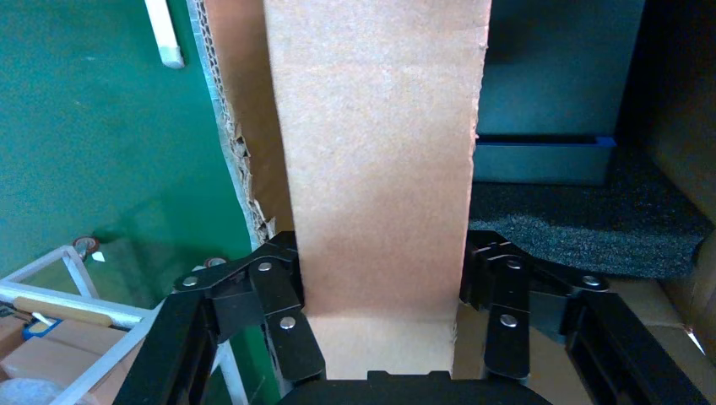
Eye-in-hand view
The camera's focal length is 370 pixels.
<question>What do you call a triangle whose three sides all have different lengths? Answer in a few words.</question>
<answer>A scalene triangle</answer>
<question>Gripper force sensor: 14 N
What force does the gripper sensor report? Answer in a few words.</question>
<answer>14 N</answer>
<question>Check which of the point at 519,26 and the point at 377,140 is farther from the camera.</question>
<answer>The point at 519,26</answer>
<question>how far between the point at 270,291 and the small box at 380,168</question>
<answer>0.049m</answer>
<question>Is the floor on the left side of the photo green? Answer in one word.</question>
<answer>Yes</answer>
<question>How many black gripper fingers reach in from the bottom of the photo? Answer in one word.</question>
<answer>Two</answer>
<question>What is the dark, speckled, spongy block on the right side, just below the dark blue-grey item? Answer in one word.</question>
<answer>Foam</answer>
